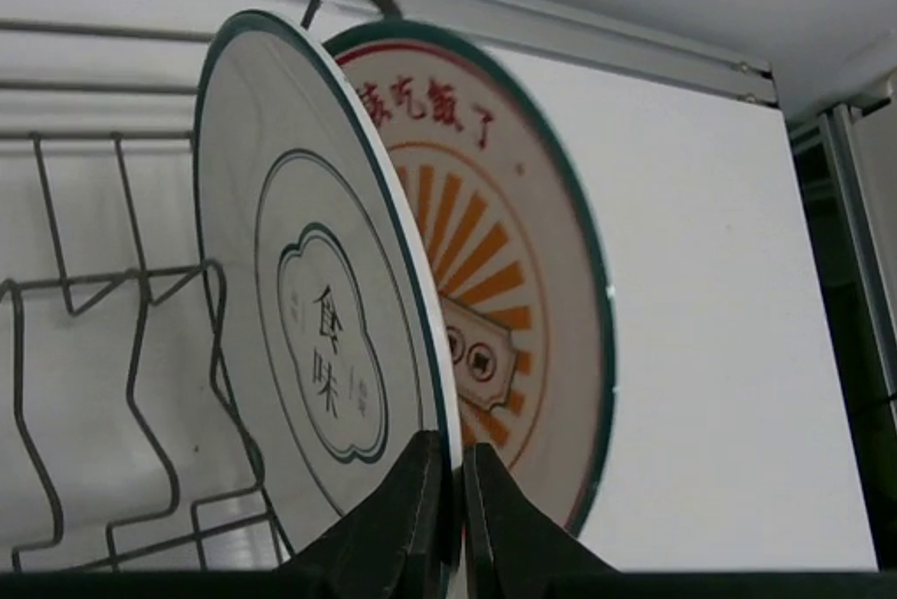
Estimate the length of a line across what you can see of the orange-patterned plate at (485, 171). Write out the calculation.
Actual size ≈ 14.4 cm
Edge pixels: (421, 23), (589, 504)
Apparent size = √((589 − 421)² + (504 − 23)²) = 509 px
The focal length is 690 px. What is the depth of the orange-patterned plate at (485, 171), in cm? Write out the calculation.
Distance = focal length × actual size / apparent size = 690 × 14.4 / 509 = 19.5 cm
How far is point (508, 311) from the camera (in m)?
0.204
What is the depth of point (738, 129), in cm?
53.9
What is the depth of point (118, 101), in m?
0.310
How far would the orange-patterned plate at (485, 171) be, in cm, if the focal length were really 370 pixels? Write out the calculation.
Distance = focal length × actual size / apparent size = 370 × 14.4 / 509 = 10.5 cm
